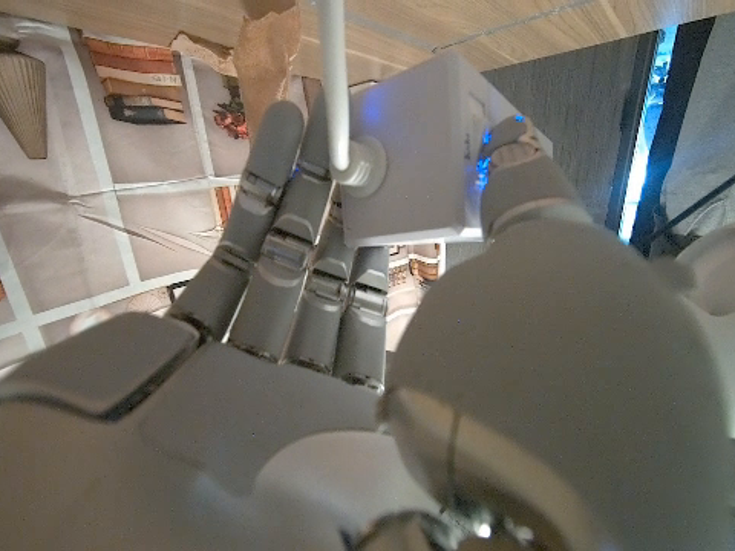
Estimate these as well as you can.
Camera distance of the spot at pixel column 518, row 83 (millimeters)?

About 1796 millimeters.

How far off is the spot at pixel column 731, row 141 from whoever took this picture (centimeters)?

About 113 centimeters.

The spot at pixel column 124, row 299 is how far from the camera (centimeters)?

About 54 centimeters.

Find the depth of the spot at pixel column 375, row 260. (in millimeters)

About 136 millimeters.

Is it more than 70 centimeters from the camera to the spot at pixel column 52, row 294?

No.

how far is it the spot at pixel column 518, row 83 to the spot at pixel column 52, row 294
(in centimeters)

About 201 centimeters.

